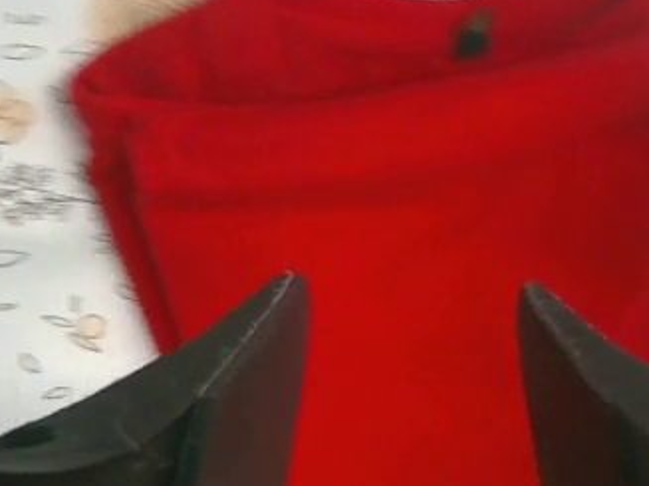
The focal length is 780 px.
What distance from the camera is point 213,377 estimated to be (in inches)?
3.80

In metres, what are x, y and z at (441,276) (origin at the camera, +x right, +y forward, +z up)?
(0.041, 0.268, -0.012)

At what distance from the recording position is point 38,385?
0.238m

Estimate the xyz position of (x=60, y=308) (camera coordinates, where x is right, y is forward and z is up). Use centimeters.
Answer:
(-7.6, 23.7, -1.9)

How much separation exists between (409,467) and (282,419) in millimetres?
155

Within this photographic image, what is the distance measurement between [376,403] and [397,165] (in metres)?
0.084

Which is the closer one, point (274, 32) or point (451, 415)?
point (274, 32)

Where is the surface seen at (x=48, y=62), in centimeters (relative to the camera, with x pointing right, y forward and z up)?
(-7.6, 22.4, 5.1)

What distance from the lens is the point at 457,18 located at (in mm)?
268

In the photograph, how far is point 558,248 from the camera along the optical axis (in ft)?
0.960

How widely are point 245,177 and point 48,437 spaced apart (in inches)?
5.71

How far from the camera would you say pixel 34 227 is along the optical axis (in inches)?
9.05

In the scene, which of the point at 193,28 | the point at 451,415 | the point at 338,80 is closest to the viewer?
the point at 193,28

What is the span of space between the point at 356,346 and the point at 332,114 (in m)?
0.080

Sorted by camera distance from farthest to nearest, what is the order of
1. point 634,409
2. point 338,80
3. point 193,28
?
1. point 338,80
2. point 193,28
3. point 634,409

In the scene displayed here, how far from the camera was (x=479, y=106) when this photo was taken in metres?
0.236

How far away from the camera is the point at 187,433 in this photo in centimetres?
8.1

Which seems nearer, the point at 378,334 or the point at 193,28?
the point at 193,28

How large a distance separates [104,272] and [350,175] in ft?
0.258

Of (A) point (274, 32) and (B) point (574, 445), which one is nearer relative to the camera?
(B) point (574, 445)

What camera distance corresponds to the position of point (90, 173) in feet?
0.756

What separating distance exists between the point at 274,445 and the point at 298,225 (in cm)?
12.1

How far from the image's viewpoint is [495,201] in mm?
272
